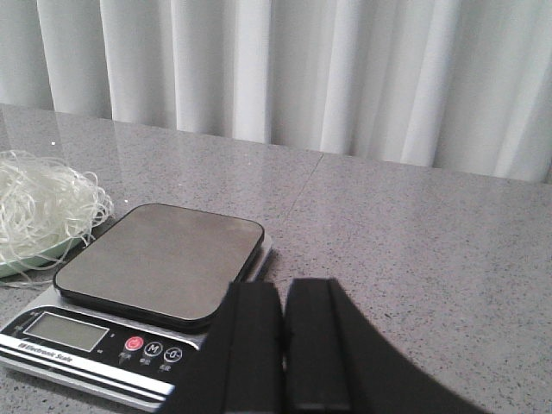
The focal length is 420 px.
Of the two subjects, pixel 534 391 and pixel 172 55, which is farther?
pixel 172 55

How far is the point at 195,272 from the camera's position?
1.116 ft

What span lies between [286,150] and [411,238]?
0.288 m

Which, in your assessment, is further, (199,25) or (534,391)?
(199,25)

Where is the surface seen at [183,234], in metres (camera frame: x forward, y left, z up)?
(0.388, 0.082, -0.034)

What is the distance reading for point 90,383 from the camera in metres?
0.268

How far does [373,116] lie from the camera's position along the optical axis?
0.695 m

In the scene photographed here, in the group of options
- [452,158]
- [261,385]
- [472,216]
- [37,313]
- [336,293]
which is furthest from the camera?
[452,158]

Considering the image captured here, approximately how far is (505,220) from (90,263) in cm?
46.4

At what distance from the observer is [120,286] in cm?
32.2

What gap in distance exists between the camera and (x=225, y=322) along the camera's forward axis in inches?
3.56

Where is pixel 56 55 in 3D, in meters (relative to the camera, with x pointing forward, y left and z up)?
(0.769, 0.389, 0.254)

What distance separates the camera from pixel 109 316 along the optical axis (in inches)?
12.22

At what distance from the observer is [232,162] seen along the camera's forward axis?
0.641 meters

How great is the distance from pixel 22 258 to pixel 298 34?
19.58 inches

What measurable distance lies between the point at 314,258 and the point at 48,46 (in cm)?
64.1

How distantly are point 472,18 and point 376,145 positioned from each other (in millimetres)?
224

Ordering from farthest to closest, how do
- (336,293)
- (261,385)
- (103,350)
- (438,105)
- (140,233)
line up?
(438,105) → (140,233) → (103,350) → (336,293) → (261,385)

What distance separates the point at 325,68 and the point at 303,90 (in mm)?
52

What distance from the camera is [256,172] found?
2.000ft

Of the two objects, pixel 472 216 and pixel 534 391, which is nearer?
pixel 534 391

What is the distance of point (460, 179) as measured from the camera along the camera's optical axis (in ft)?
2.044

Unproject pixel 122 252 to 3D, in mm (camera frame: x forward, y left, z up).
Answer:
(360, 127, -47)
